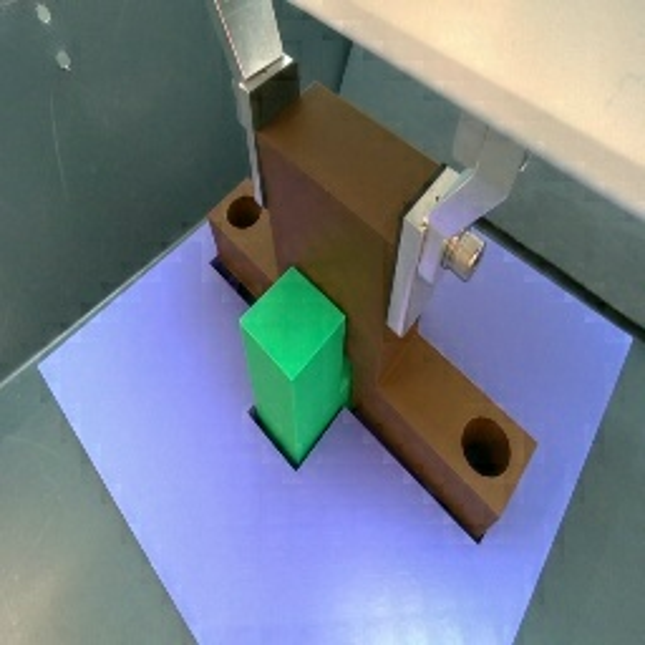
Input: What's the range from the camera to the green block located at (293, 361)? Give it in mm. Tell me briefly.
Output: The green block located at (293, 361) lies at roughly 145 mm from the camera.
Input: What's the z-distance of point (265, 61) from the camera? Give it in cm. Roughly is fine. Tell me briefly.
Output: Point (265, 61) lies at roughly 14 cm from the camera.
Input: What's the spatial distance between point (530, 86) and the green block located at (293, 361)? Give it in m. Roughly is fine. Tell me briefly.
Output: Going straight from point (530, 86) to the green block located at (293, 361) covers 0.10 m.
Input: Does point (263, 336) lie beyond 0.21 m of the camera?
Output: nope
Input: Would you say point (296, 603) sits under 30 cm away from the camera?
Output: yep
